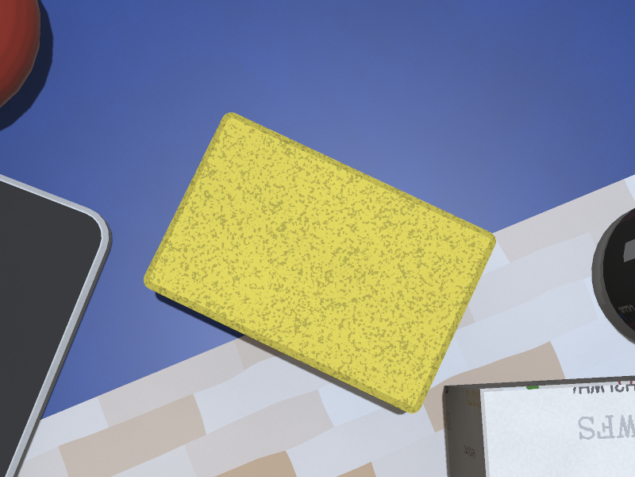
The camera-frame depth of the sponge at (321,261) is 12 inches.
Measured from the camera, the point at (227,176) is 13 inches away.
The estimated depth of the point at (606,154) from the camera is 14 inches.
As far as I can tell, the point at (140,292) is 14 inches from the camera.
